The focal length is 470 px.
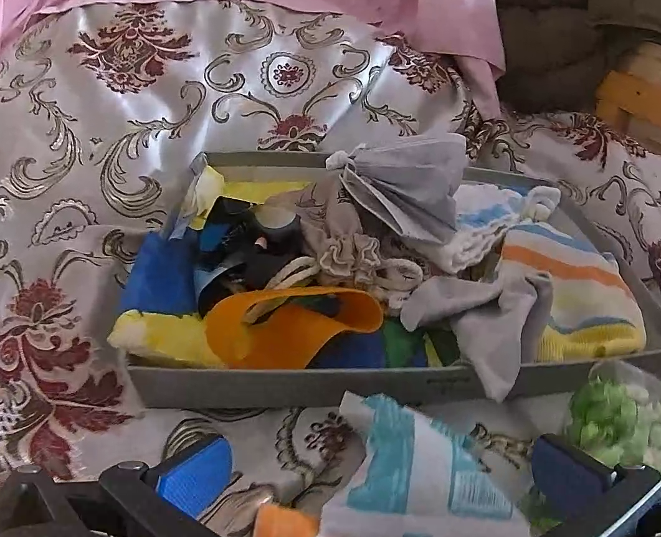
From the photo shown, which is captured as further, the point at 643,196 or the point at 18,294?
the point at 643,196

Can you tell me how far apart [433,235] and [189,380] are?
184mm

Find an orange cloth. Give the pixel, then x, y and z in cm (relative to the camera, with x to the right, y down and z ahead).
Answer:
(257, 338), at (-4.1, 3.8, 25.4)

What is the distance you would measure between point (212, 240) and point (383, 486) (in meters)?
0.21

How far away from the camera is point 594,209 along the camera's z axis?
1.435ft

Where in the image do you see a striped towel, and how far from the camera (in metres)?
(570, 283), 0.281 metres

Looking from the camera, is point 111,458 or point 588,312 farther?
point 588,312

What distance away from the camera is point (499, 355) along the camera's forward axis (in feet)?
0.71

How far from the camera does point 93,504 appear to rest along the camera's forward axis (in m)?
0.08

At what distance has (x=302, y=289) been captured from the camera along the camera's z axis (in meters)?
0.25

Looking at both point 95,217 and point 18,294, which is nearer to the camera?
point 18,294

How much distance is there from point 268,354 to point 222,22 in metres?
0.46

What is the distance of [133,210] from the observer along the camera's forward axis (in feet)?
1.20

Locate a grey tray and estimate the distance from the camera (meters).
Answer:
(314, 386), 0.225 meters

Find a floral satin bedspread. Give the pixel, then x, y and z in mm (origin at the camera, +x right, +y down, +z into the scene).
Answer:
(34, 209), at (-251, -58, 336)

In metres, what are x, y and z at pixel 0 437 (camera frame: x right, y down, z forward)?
(-0.168, 0.076, 0.178)

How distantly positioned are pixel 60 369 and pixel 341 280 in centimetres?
18.1

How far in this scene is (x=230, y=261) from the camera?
292 millimetres

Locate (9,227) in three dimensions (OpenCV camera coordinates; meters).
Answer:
(-0.270, -0.043, 0.322)

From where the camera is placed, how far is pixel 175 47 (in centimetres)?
48.5

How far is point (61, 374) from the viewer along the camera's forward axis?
0.23 metres

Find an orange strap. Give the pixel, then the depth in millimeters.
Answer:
[290, 327], 256 millimeters
